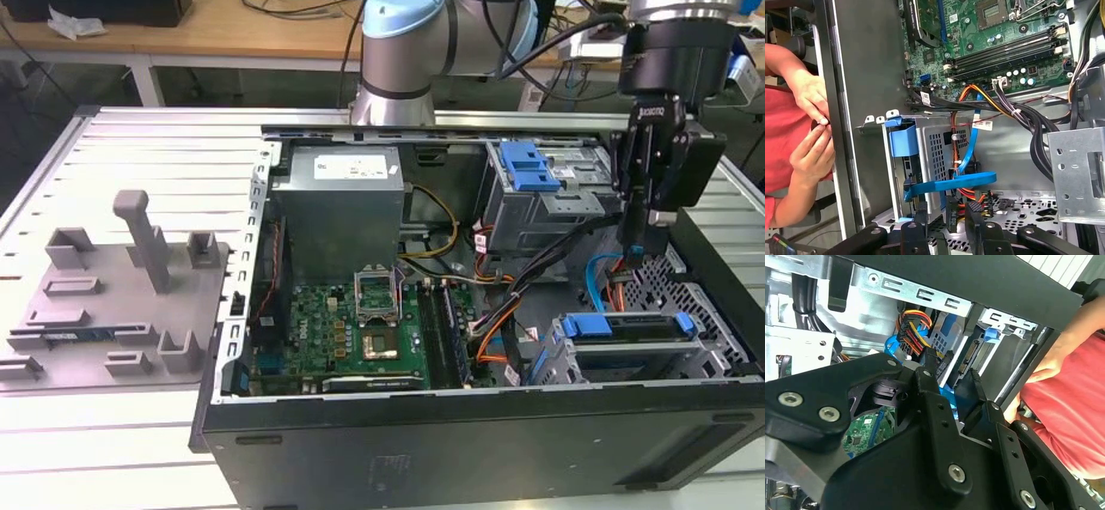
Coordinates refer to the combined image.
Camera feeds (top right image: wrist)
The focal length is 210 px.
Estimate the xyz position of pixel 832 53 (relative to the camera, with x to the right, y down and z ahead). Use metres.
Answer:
(-0.114, -0.087, 0.237)

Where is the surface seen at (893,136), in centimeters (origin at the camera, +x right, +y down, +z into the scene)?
(-4.1, 0.7, 21.6)

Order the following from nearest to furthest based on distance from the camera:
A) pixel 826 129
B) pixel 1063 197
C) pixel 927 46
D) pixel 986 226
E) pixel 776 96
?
1. pixel 986 226
2. pixel 1063 197
3. pixel 927 46
4. pixel 826 129
5. pixel 776 96

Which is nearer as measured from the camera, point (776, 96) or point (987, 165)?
point (987, 165)

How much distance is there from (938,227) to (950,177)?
0.060 meters

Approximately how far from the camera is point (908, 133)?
0.690 feet

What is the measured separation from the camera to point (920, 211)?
14.2cm

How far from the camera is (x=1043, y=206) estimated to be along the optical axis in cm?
26.4

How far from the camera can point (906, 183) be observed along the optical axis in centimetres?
21.1

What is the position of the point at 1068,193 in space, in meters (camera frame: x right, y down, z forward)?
(0.089, 0.042, 0.137)

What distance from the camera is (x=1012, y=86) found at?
0.285m

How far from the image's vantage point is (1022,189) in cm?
30.6

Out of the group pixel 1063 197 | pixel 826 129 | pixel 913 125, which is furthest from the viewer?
pixel 826 129

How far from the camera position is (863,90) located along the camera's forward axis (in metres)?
0.267

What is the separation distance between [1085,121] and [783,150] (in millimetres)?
741

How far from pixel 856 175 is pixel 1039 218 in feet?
0.691

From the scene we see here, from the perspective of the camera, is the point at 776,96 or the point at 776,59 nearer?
the point at 776,59

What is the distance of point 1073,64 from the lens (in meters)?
0.249

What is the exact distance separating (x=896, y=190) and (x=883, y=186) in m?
0.072

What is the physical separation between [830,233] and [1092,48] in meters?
1.686

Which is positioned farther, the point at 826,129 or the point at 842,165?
the point at 826,129

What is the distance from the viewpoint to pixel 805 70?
0.561m

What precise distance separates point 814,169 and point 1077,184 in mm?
507
